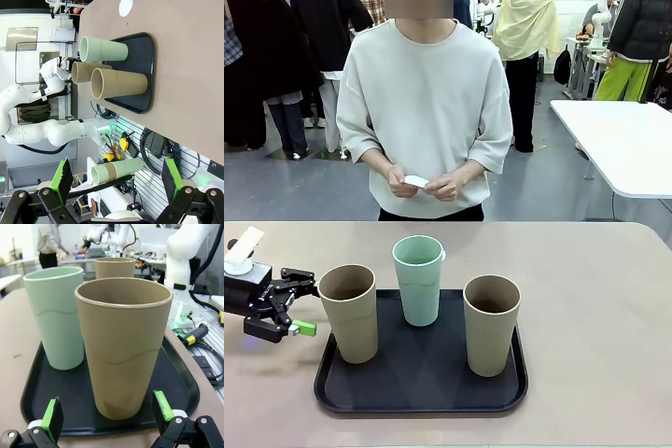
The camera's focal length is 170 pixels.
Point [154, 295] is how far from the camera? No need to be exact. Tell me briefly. It's about 17 centimetres away.
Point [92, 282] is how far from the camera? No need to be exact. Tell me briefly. It's about 17 centimetres away.
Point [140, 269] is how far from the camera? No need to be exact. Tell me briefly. It's about 198 centimetres away.
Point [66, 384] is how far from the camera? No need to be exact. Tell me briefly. It's about 25 centimetres away.
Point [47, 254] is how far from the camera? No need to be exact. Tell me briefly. It's about 198 centimetres away.
